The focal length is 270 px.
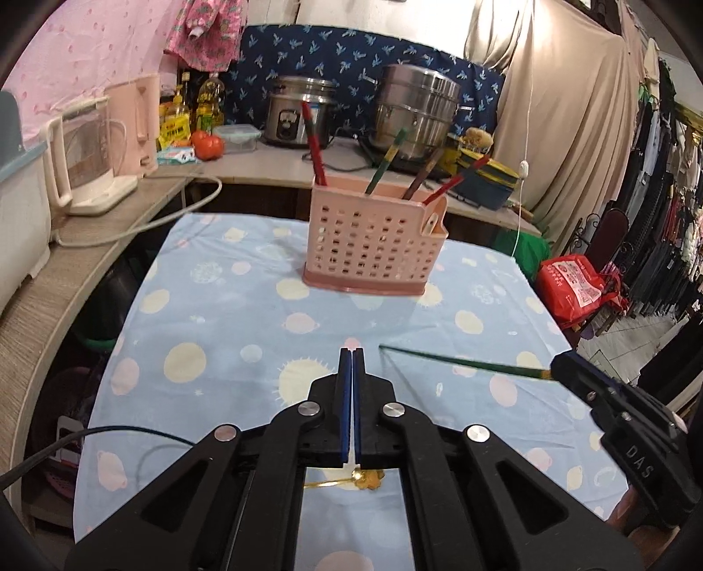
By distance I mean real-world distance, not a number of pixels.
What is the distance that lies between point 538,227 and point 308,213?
4.005 ft

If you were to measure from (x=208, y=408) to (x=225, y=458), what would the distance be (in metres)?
0.205

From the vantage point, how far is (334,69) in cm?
84.1

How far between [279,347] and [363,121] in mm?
1110

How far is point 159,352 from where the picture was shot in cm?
24.2

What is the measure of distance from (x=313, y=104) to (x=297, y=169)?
283 millimetres

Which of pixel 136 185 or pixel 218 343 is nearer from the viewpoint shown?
pixel 218 343

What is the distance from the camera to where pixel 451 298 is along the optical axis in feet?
1.358

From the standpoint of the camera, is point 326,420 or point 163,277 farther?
point 163,277

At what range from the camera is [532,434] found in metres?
0.239

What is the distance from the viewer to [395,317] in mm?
359

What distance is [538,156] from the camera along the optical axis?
93.4 cm

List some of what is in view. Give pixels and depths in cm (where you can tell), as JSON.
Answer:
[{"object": "black cable", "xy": [112, 428]}, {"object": "gold spoon", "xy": [367, 479], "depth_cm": 19.5}]

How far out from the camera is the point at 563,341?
0.382 meters

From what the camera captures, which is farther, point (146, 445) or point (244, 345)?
point (244, 345)

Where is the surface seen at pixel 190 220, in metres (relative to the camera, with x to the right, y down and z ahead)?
(-0.302, -0.121, 0.434)

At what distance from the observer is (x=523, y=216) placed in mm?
821

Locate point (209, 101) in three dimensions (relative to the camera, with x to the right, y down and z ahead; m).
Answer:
(-0.494, -0.637, 0.680)
